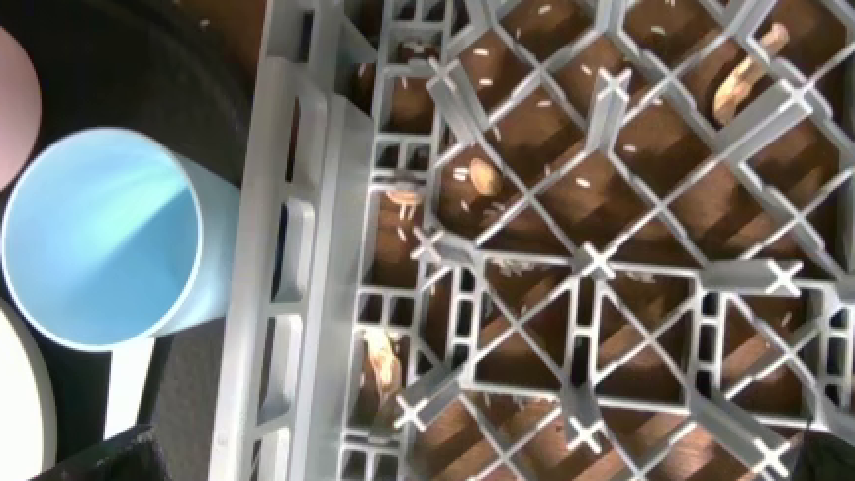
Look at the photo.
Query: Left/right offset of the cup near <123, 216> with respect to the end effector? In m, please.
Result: My estimate is 0.146 m left.
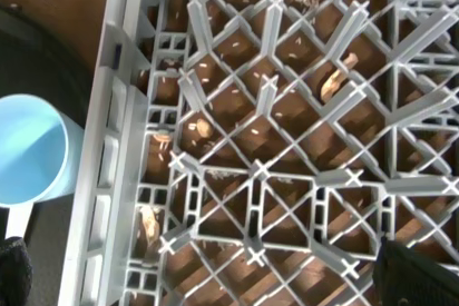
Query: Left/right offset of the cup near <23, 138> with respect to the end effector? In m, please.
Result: My estimate is 0.143 m left.
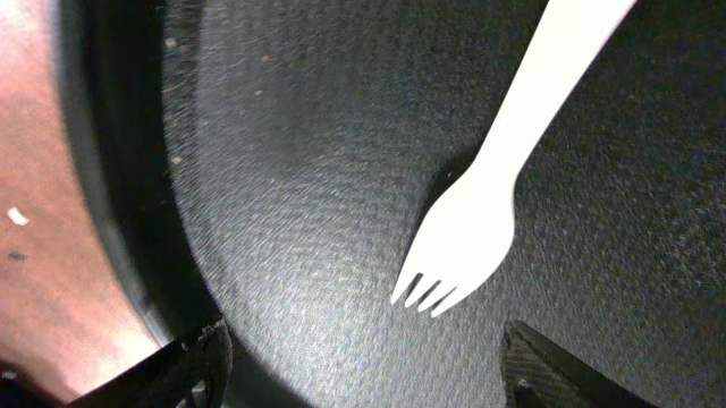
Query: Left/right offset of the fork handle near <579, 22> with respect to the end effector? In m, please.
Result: My estimate is 0.052 m right.
